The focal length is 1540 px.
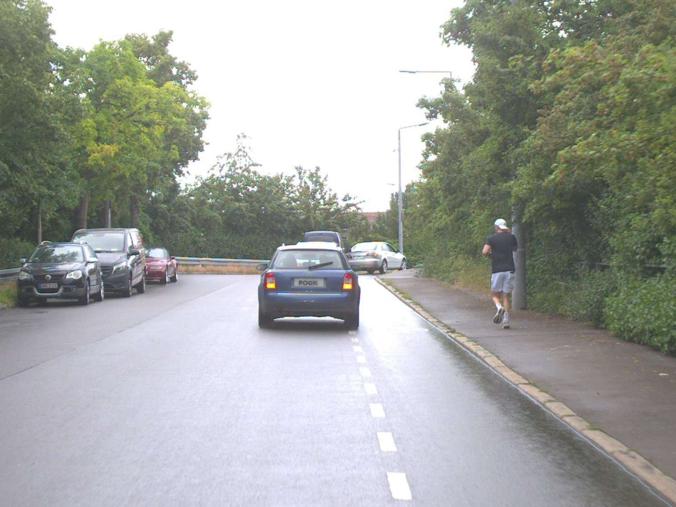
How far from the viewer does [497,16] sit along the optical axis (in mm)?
34118

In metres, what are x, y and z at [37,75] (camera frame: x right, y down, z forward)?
(-7.32, -4.29, 37.49)

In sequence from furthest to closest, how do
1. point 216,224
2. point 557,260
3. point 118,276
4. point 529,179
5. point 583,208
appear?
1. point 216,224
2. point 118,276
3. point 557,260
4. point 529,179
5. point 583,208

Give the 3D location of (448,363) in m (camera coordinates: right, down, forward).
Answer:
(1.36, 1.35, 19.06)

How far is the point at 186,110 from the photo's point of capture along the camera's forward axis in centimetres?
5369

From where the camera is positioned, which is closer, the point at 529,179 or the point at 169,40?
the point at 529,179

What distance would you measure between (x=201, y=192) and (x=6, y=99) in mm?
39247

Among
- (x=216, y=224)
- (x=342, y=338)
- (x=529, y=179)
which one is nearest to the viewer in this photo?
(x=342, y=338)

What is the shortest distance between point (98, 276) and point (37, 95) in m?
4.92

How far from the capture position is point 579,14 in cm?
3146

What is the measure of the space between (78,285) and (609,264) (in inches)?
564

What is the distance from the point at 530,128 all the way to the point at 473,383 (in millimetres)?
13110

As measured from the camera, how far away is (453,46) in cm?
3479

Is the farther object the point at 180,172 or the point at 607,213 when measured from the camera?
the point at 180,172

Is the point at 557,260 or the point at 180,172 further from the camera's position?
the point at 180,172

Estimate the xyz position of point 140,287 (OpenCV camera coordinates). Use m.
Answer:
(-5.34, 0.91, 41.58)

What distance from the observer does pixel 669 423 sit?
12.3 metres

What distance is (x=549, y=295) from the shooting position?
32.9 m

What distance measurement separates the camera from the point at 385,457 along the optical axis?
10566 millimetres

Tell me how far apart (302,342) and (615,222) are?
5.59 meters

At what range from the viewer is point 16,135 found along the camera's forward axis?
38.2m

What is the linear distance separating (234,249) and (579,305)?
167 feet

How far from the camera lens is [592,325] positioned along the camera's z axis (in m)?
26.2
